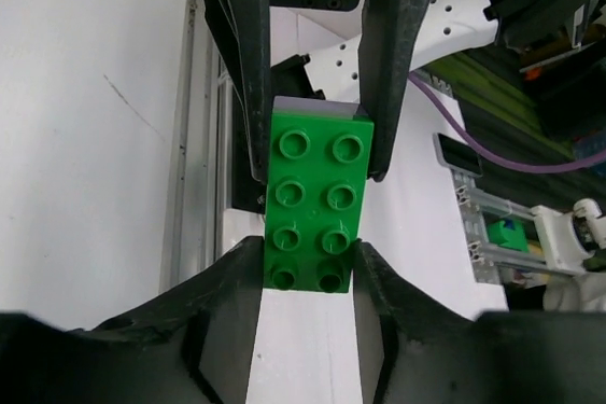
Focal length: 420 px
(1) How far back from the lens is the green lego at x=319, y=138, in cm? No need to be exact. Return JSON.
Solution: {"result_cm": 13}
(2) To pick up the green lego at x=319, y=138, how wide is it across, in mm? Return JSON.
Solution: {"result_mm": 31}
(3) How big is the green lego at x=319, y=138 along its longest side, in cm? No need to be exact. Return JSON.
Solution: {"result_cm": 7}
